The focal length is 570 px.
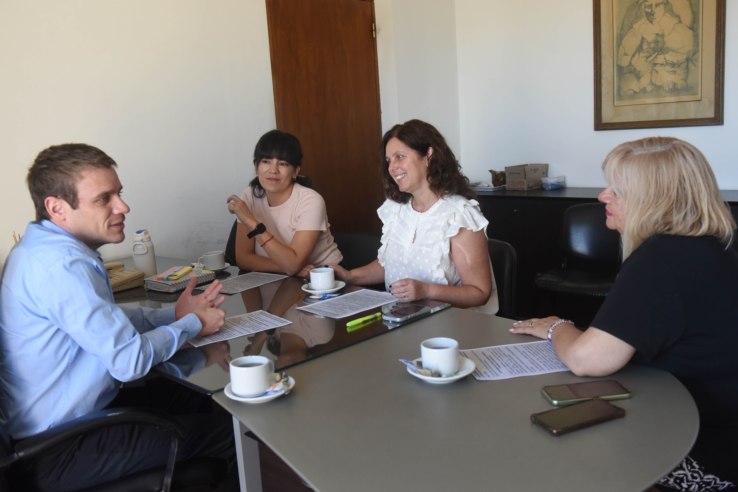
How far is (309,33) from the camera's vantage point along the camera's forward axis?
12.0 ft

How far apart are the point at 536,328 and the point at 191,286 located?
1103 millimetres

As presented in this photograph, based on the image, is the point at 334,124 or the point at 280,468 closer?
the point at 280,468

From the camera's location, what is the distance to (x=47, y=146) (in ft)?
8.91

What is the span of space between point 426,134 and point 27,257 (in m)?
1.38

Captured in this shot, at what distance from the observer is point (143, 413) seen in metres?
1.34

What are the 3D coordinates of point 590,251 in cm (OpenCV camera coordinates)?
(124, 3, 317)

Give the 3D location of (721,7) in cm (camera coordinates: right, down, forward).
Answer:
(203, -137, 326)

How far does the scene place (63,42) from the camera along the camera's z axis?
8.87 ft

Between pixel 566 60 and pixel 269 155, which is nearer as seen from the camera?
pixel 269 155

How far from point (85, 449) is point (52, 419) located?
108 mm

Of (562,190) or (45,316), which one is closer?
(45,316)

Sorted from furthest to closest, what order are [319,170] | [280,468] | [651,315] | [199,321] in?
[319,170], [280,468], [199,321], [651,315]

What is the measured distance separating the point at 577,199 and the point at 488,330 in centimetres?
225

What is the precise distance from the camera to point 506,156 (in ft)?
14.5

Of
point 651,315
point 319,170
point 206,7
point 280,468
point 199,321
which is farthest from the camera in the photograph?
point 319,170

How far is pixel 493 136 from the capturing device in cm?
446

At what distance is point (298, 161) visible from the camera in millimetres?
2699

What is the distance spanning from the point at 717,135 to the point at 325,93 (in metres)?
2.45

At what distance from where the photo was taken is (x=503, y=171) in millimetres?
4379

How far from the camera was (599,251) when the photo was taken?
3.15m

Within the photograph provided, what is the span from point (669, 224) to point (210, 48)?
2.76 m

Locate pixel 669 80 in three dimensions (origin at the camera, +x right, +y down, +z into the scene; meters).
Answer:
(1.89, -1.04, 3.56)
